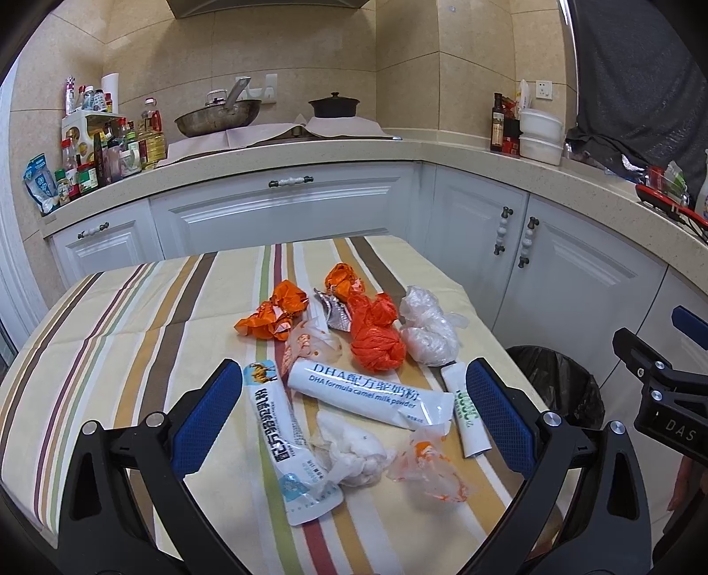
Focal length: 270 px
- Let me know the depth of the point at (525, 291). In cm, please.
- 54.4 cm
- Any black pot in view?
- yes
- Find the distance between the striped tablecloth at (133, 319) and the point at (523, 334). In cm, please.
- 78.1 cm
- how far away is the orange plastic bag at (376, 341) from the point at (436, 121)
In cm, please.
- 89.9 cm
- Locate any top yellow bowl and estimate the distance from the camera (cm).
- I don't see the top yellow bowl anywhere in the frame.
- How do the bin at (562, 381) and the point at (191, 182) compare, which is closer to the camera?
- the bin at (562, 381)
